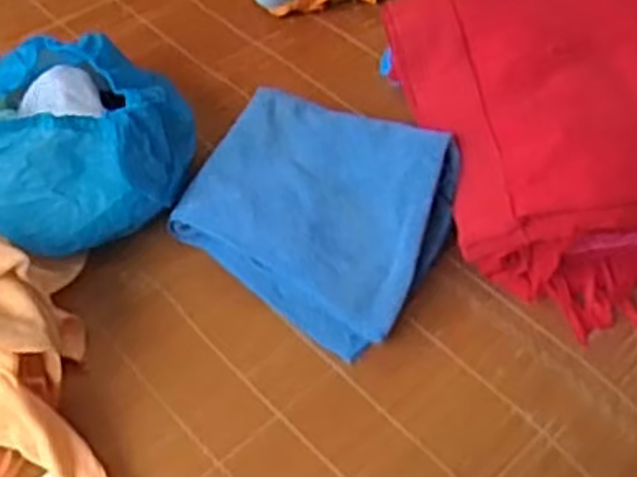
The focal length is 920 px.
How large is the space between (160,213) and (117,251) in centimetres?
4.7

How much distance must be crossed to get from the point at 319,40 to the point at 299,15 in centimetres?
4.4

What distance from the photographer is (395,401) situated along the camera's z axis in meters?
0.616

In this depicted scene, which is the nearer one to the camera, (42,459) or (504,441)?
(42,459)

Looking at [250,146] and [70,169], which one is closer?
[70,169]

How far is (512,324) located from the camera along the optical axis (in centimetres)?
66.9

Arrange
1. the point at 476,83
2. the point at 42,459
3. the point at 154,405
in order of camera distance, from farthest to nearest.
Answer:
the point at 476,83 > the point at 154,405 > the point at 42,459

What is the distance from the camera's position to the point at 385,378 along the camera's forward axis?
62.5cm

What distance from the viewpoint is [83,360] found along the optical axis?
60.1cm

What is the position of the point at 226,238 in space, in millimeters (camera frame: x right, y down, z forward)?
(-64, 0, 642)

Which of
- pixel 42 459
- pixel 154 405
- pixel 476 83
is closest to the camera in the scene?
pixel 42 459

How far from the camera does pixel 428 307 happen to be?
0.666m

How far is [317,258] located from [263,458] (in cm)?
13.9

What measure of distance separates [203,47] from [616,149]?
38.9 cm

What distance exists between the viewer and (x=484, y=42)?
68.0 centimetres

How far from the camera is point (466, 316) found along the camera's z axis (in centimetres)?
66.9

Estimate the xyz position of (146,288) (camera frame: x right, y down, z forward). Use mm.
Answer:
(-122, 35, 651)

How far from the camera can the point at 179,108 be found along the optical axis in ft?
2.242

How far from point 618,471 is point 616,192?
0.586ft

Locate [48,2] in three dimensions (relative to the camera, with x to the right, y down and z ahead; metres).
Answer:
(-0.270, -0.236, 0.891)

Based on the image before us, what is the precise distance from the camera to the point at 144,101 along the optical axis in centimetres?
66.1

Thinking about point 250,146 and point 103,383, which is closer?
point 103,383

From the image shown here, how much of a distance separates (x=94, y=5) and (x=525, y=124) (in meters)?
0.469
